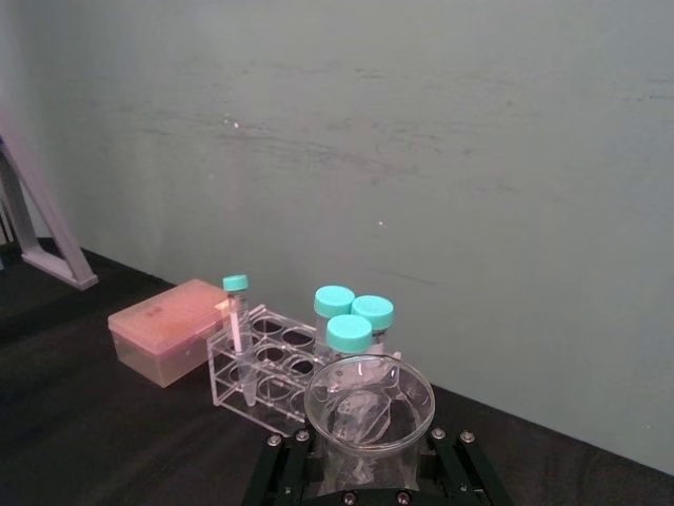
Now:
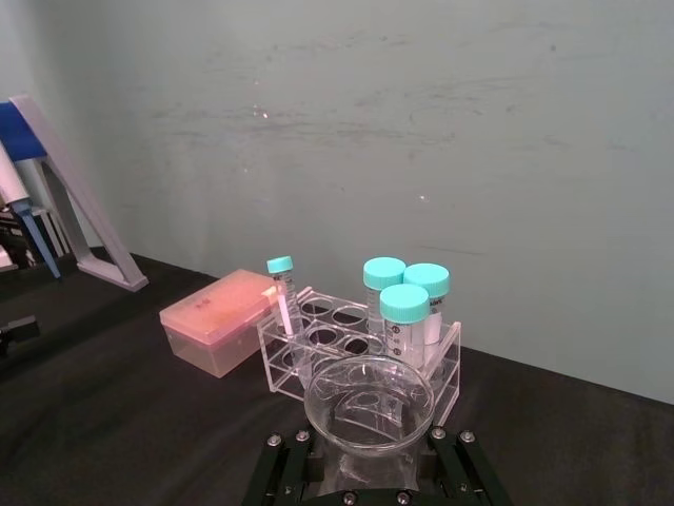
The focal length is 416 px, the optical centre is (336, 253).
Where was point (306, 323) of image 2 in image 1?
[256, 340]
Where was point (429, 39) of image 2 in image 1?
[400, 77]
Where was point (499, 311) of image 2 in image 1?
[442, 338]
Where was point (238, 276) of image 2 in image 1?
[193, 286]
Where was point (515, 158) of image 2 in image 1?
[468, 198]
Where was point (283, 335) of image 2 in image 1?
[232, 352]
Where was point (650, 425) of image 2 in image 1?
[558, 458]
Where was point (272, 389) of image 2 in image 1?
[215, 403]
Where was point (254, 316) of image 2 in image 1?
[205, 329]
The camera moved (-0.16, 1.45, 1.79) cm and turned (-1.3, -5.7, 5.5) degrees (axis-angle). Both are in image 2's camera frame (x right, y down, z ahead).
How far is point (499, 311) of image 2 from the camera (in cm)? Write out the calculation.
In image 1: (442, 338)
Lens distortion: small
Without the rotation = (442, 338) rotated by (1.3, 5.7, -5.5) degrees = (494, 318)
Disparity in y = 318 − 311 = 7 px, too small to triangulate
Depth ≈ 68.8 cm
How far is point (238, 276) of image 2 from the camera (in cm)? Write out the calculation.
In image 1: (193, 286)
Lens distortion: small
Without the rotation = (193, 286) rotated by (1.3, 5.7, -5.5) degrees = (241, 287)
Disparity in y = 287 − 276 = 11 px
Pixels from centre = 287 − 253 = 34 px
Depth = (focal length × move down − pixels from centre × move ahead) / disparity = (416 × 1.45 − 34 × 1.79) / 11 = (603.2 − 60.86) / 11 = 542.34 / 11 = 49.3 cm
